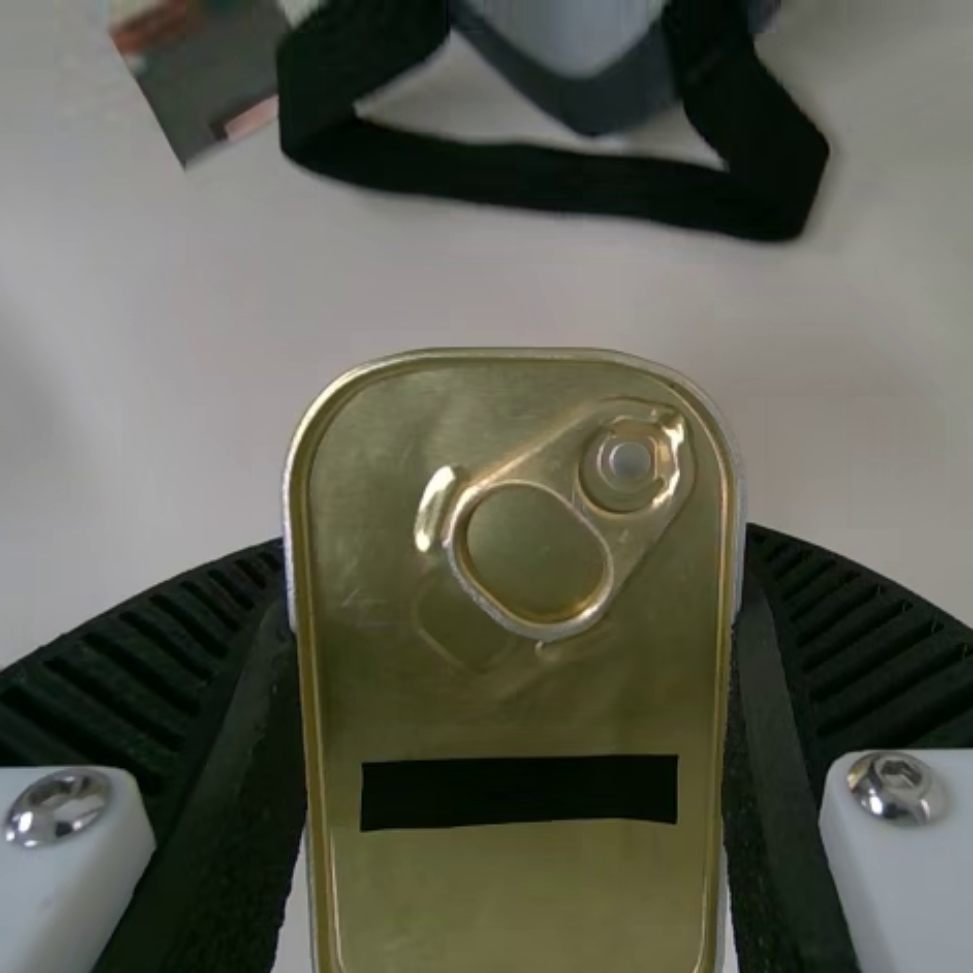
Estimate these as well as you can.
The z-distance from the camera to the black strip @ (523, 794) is 9.9 centimeters.
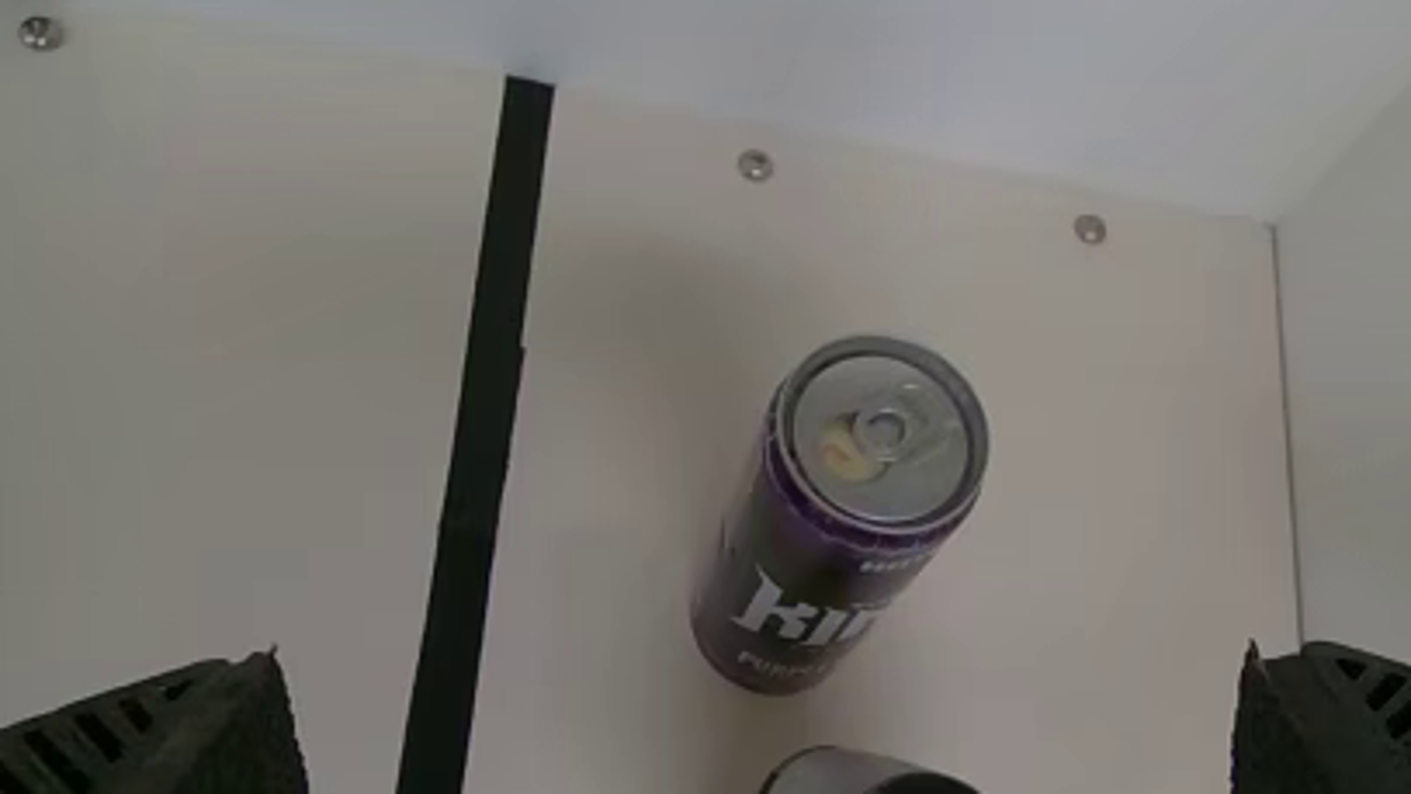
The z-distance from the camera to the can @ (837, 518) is 33.2 centimeters.
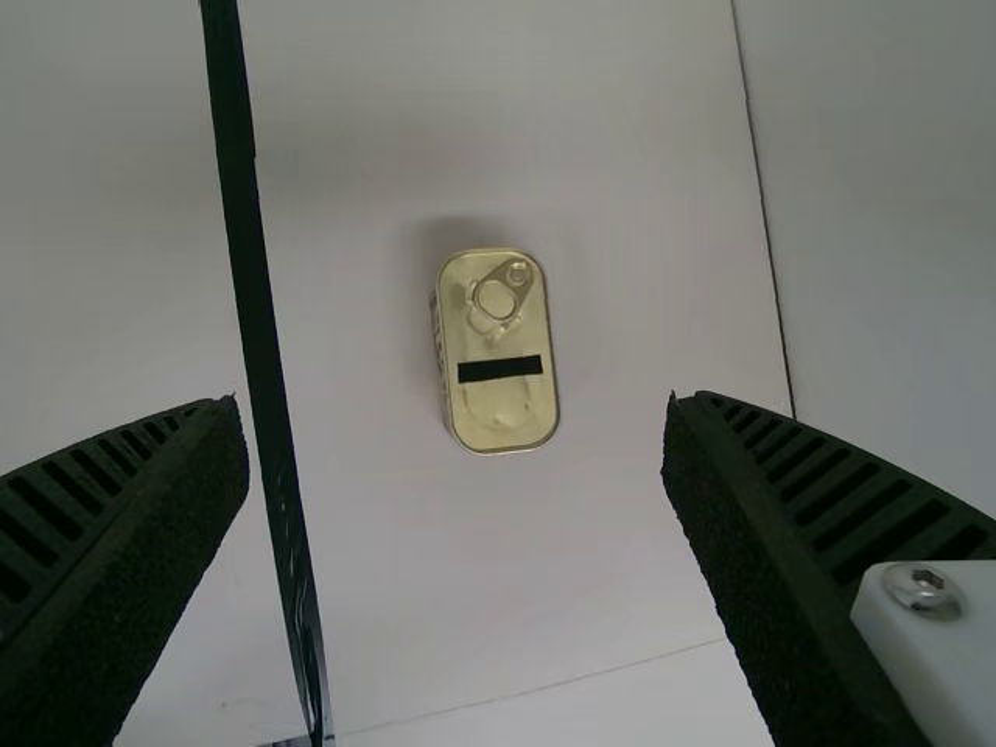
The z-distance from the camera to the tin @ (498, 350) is 30.4 centimeters.
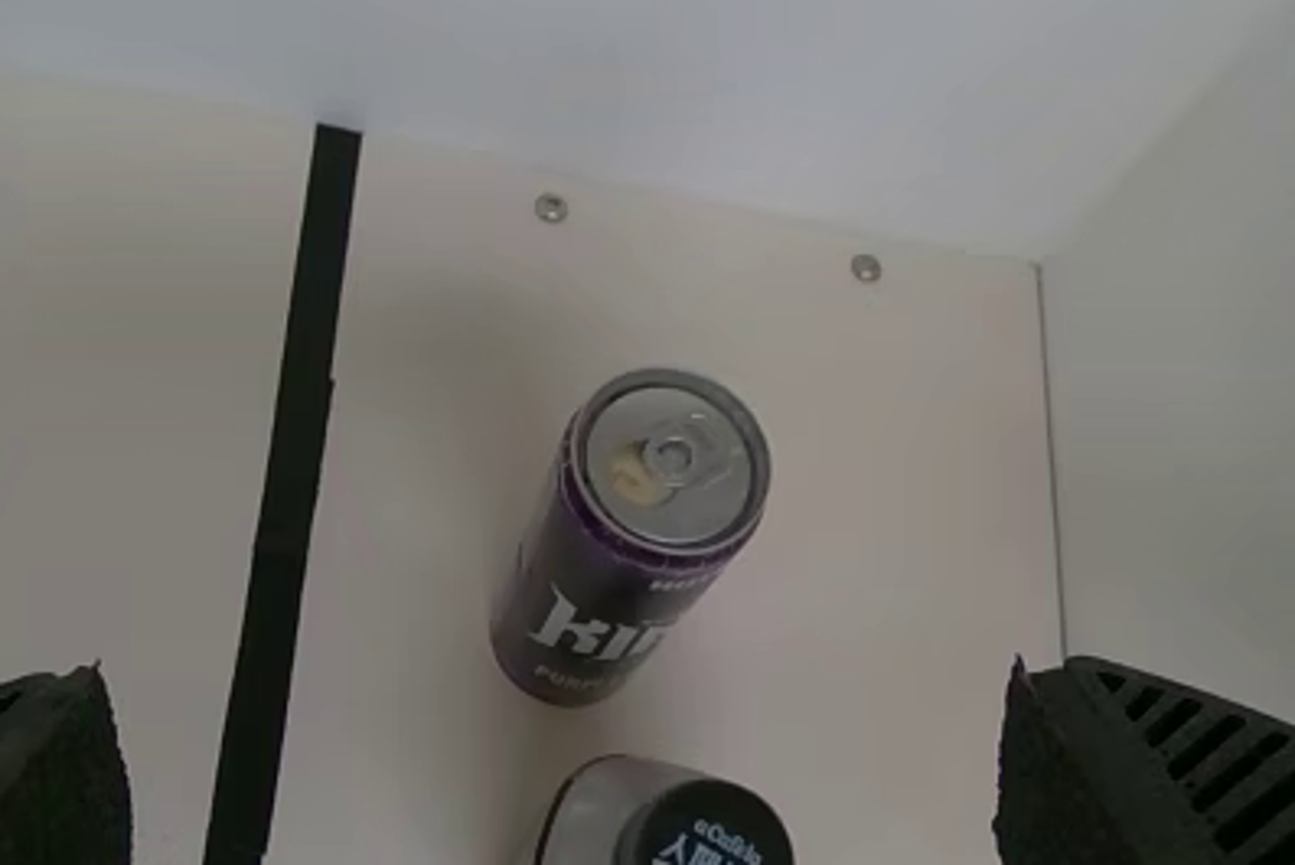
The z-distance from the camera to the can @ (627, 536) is 33.2 centimeters.
